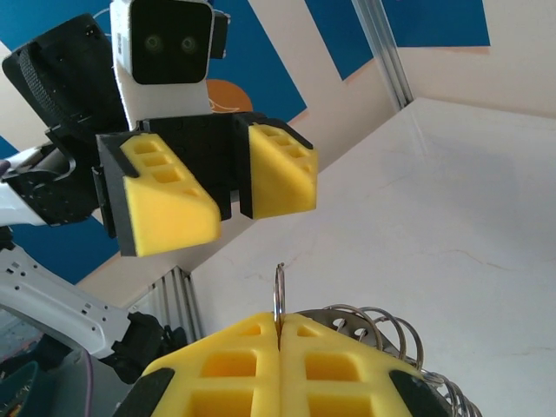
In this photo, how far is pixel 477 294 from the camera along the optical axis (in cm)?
42.7

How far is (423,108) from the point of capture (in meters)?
0.795

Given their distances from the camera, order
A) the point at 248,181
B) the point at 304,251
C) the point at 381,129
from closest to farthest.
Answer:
the point at 248,181, the point at 304,251, the point at 381,129

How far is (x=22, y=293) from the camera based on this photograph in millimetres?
431

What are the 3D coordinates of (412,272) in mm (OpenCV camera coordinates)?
(199, 94, 499)

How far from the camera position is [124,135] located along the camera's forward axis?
15.8cm

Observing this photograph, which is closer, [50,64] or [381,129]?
[50,64]

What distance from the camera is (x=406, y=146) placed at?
722mm

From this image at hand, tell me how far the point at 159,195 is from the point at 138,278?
2.577ft

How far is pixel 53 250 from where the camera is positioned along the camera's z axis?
0.736 m

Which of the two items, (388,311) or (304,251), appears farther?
(304,251)

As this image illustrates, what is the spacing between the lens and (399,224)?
57.8 cm

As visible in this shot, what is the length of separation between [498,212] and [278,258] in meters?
0.381

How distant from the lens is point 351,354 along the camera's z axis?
0.230ft

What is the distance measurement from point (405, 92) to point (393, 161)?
0.267m

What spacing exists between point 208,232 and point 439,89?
80.3cm

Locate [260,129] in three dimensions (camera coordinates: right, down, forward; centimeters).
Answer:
(-0.9, -4.4, 19.2)

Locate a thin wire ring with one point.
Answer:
[279, 291]
